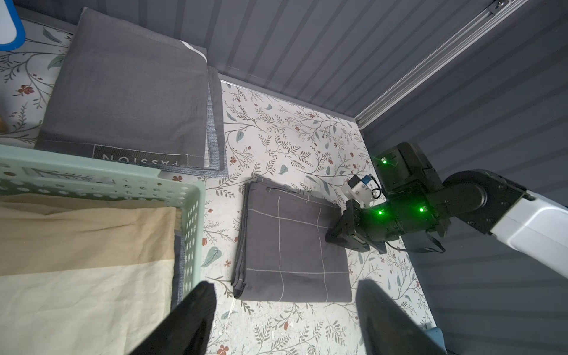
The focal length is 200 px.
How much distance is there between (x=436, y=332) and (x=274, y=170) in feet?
1.737

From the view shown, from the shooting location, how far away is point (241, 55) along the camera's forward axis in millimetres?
464

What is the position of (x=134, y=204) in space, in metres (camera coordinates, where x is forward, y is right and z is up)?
(0.244, -0.183, -0.032)

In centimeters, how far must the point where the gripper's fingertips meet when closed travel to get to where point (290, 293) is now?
26.7

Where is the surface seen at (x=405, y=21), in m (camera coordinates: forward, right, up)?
(0.474, 0.293, 0.348)

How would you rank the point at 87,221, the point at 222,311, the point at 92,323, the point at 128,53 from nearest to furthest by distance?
the point at 92,323 → the point at 87,221 → the point at 222,311 → the point at 128,53

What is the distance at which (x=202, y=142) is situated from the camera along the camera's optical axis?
33.8 centimetres

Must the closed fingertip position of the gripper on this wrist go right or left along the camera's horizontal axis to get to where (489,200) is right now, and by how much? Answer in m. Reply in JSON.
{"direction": "right", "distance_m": 0.235}

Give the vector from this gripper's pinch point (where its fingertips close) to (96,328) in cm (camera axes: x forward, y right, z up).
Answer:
(8.5, -17.0, -7.8)

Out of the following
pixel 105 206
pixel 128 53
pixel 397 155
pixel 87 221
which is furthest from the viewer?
pixel 128 53

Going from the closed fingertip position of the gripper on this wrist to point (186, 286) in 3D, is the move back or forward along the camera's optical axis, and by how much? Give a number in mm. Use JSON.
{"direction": "forward", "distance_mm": 130}

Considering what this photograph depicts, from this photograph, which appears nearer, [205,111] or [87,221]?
[87,221]

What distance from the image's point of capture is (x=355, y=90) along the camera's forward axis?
65.0 cm

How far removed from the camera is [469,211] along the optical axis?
236mm

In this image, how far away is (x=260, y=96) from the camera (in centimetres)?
50.7

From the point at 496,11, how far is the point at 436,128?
27.1 cm

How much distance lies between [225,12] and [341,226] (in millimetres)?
442

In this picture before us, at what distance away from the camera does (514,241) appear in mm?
215

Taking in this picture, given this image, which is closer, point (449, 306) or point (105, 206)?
point (105, 206)

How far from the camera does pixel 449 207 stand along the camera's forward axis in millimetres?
248

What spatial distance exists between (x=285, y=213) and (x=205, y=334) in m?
0.307

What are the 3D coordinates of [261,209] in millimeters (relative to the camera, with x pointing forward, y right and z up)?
(370, -40, -57)

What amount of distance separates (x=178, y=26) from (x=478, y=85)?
0.723 m

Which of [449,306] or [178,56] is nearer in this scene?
[178,56]

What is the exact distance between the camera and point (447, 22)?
0.500 metres

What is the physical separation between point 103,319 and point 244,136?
329 mm

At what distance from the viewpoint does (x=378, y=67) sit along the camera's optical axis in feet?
1.911
